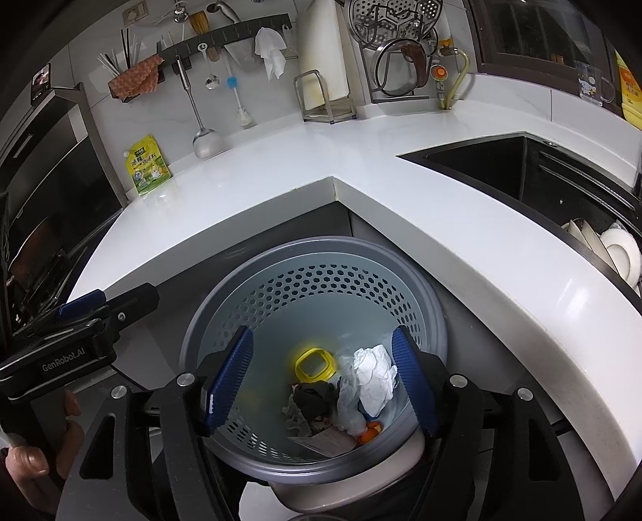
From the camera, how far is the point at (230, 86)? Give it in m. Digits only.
0.571
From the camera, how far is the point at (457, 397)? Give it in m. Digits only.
0.063
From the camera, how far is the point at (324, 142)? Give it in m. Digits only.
0.436
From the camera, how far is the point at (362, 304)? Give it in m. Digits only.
0.340
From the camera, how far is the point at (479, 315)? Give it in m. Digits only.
0.146
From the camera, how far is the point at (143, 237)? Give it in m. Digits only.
0.315
